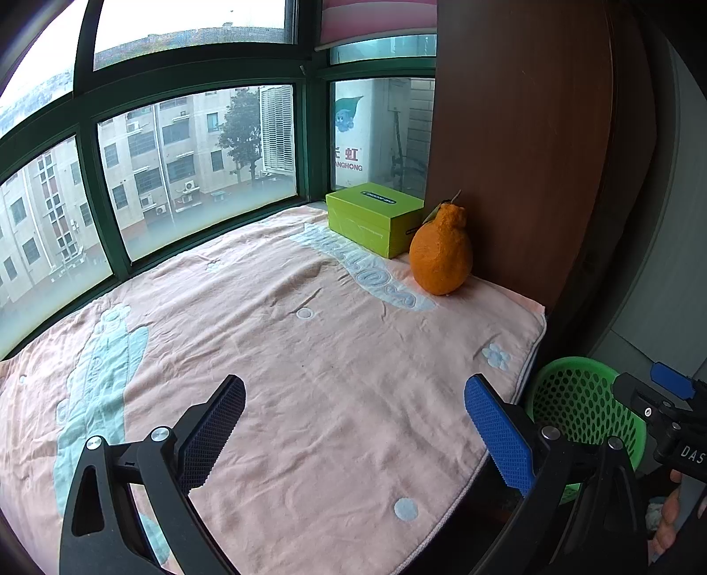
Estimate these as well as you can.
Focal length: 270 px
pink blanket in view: Yes
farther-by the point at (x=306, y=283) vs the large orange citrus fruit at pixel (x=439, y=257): 8.0 cm
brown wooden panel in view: Yes
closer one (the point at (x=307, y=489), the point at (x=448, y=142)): The point at (x=307, y=489)
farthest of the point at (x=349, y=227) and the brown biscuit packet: Brown biscuit packet not visible
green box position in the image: (x=375, y=216)
